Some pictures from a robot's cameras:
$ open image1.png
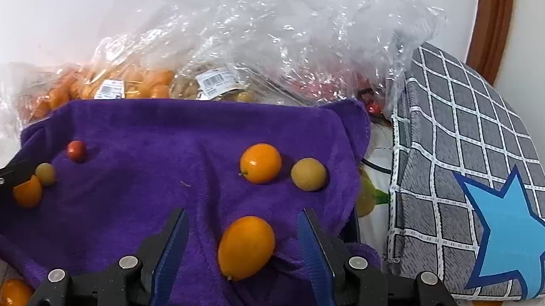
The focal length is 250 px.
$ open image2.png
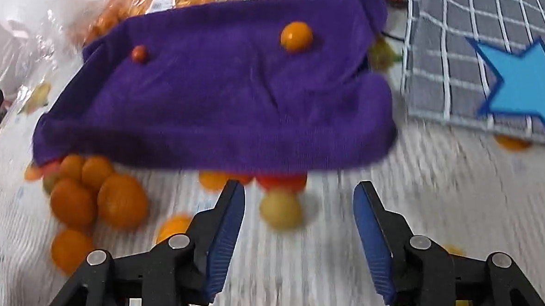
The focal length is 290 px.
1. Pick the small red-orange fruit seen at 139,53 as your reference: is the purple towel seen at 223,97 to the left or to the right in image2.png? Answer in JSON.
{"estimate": "right"}
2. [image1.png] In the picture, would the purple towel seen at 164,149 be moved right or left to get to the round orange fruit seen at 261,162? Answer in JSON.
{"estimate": "right"}
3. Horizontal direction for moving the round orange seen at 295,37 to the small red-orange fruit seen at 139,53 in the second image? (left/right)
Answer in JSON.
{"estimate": "left"}
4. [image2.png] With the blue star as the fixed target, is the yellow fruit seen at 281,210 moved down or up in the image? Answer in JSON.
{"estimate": "up"}
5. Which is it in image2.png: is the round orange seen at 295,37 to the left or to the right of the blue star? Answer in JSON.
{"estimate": "left"}
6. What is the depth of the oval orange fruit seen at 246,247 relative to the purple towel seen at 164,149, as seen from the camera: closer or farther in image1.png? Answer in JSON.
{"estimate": "closer"}
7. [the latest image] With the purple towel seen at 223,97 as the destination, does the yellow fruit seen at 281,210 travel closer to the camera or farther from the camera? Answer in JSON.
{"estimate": "farther"}
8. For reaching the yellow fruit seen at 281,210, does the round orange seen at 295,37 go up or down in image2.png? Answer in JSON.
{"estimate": "down"}
